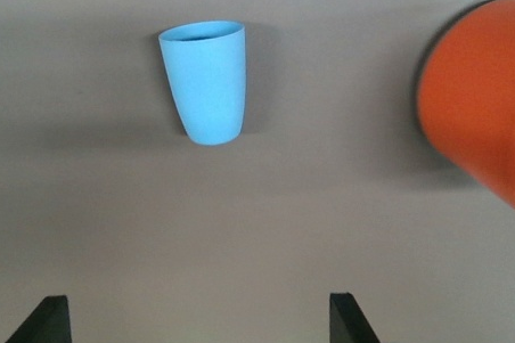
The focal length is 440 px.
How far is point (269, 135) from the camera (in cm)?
47.9
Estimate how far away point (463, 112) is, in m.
0.380
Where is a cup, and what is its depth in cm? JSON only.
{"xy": [205, 81], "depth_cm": 38.7}
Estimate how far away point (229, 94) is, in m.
0.399
